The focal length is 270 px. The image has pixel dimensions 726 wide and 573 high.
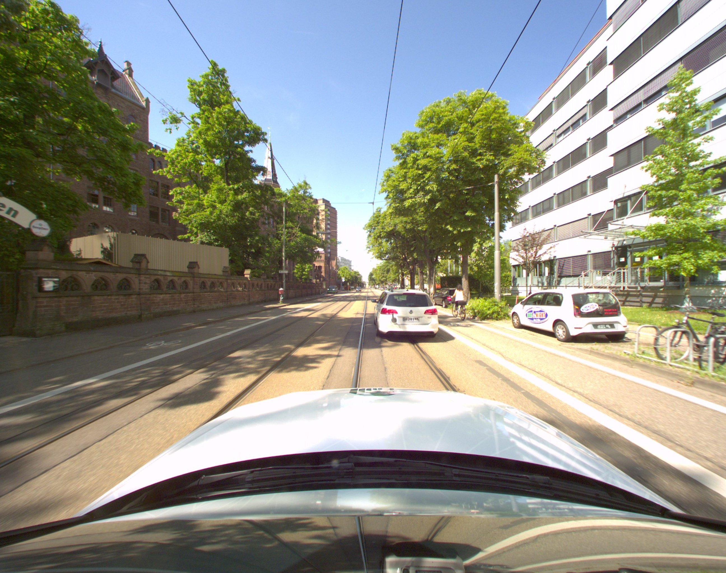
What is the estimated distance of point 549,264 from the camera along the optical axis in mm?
31844

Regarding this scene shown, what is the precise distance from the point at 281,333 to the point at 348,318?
13.8ft

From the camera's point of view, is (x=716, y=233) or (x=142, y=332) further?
(x=716, y=233)

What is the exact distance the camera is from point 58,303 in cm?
854

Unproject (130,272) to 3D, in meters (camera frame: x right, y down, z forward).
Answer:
(-9.82, -0.51, 11.23)

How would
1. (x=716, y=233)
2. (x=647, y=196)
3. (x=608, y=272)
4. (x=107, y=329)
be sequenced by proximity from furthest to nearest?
(x=608, y=272) > (x=716, y=233) > (x=647, y=196) > (x=107, y=329)

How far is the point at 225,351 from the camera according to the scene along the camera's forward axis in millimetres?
6442

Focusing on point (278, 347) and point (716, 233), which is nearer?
point (278, 347)

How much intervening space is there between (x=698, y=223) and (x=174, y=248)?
29.8 meters

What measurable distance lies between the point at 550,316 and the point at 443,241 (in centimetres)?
1179

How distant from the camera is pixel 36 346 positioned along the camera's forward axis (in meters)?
6.95

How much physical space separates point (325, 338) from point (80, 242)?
749 inches

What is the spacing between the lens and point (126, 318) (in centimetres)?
1093

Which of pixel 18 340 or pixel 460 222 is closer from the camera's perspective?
pixel 18 340

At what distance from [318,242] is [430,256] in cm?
1708

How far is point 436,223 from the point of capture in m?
19.3

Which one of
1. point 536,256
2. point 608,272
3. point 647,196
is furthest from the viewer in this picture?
point 536,256

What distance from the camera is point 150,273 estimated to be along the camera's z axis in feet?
40.0

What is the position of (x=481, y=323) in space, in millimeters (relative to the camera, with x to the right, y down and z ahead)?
(4455, 1511, 10693)

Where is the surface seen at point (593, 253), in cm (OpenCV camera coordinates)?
(1840, -250, 2218)

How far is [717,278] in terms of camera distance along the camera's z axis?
42.9ft

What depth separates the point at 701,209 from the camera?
11.0 m

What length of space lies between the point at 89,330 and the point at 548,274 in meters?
33.6
